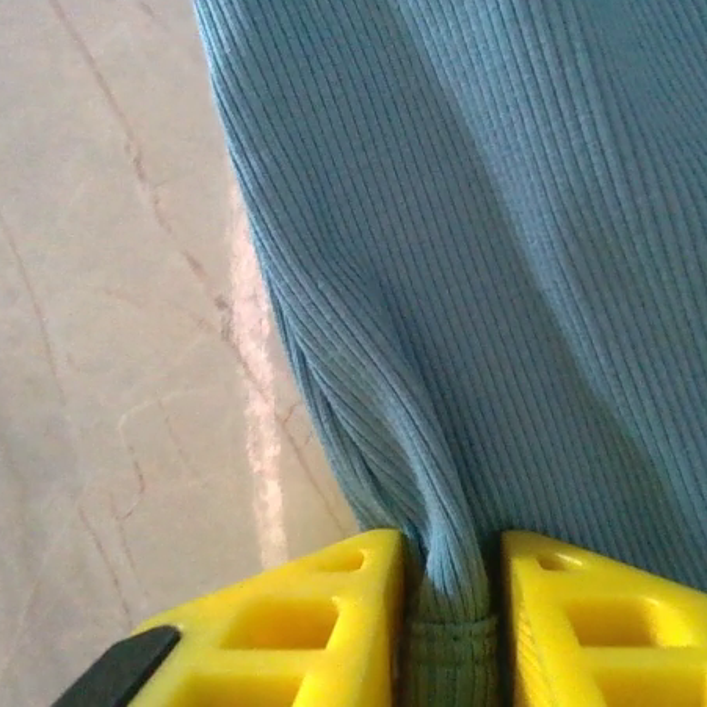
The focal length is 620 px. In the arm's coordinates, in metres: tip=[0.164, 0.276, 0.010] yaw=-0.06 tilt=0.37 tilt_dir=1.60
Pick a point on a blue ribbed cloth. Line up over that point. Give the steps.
Blue ribbed cloth: pixel (601, 217)
Where the gripper would land: (452, 565)
Gap right in the picture ~ 0.020 m
Gap up in the picture ~ 0.050 m
Picture right, in the arm's axes = (cos(yaw), sin(yaw)) = (cos(-0.06), sin(-0.06)) = (0.998, -0.060)
Picture up, in the arm's axes = (-sin(yaw), cos(yaw)) = (0.060, 0.998)
Move = gap right * picture right + gap up * picture up = 0.020 * (0.998, -0.060) + 0.050 * (0.060, 0.998) = (0.023, 0.049) m
New position = tip + move = (0.164, 0.276) + (0.023, 0.049) = (0.187, 0.325) m
Length of the move = sqrt(0.023**2 + 0.049**2) = 0.054 m
Lined up to begin with (within 0.02 m)? 0.054 >= 0.02, so no
